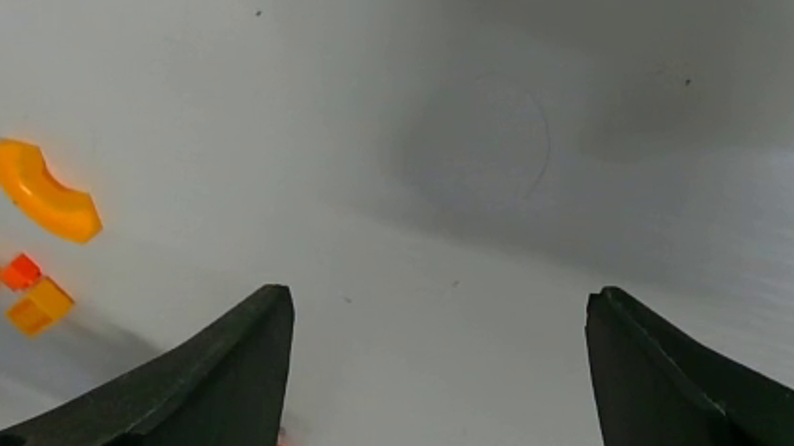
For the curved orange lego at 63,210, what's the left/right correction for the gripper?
left: 13.0 centimetres
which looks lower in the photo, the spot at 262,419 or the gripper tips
the spot at 262,419
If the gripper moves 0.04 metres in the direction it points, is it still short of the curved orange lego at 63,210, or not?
yes
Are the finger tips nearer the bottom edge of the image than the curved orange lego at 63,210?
yes
